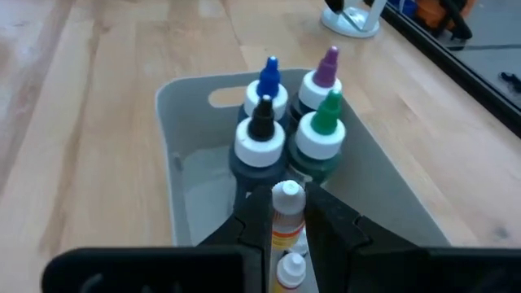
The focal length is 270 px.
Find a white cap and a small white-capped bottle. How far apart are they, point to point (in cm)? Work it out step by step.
White cap: at (319, 146), depth ≈ 15.0 cm
Small white-capped bottle: at (291, 263), depth ≈ 15.4 cm
Offset in the image plane ≈ 7.0 cm
Depth offset = 15.4 − 15.0 = 0.4 cm
Distance = √(offset in the image plane² + depth offset²) = √(7.0² + 0.4²) = 7.0 cm
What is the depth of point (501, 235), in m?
0.23
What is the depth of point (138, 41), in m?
0.37
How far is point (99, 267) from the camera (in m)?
0.04
